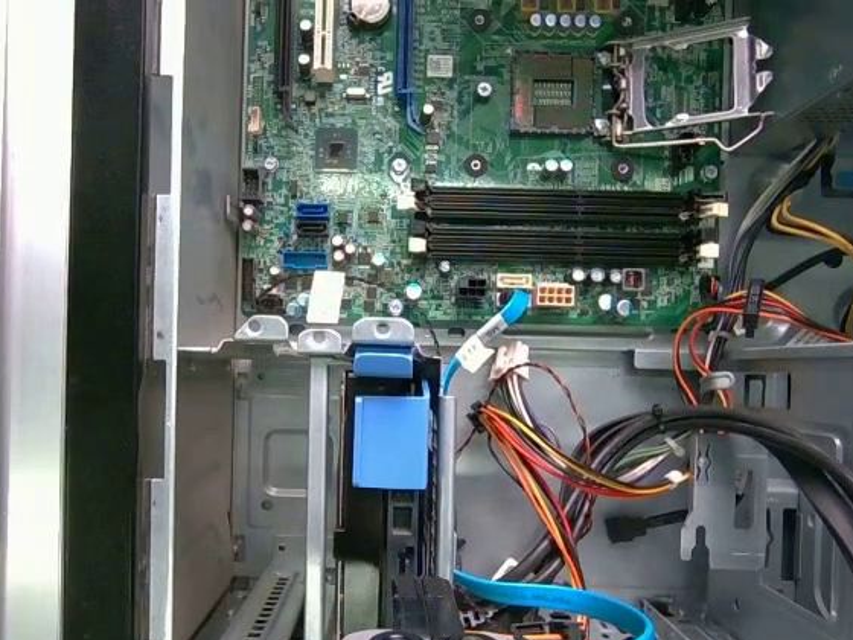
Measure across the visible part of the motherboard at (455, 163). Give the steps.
Actual size ≈ 24.8 cm
Opposite edges: (242, 163), (719, 163)
Apparent size = 719 − 242 = 477 px
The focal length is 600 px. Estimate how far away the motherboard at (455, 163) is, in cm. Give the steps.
Depth = focal length × actual size / apparent size = 600 × 24.8 / 477 = 31.2 cm
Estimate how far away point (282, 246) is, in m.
0.314
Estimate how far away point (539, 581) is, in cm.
26.0
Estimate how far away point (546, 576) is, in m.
0.259
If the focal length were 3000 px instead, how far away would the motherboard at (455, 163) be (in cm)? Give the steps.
Depth = focal length × actual size / apparent size = 3000 × 24.8 / 477 = 156.0 cm
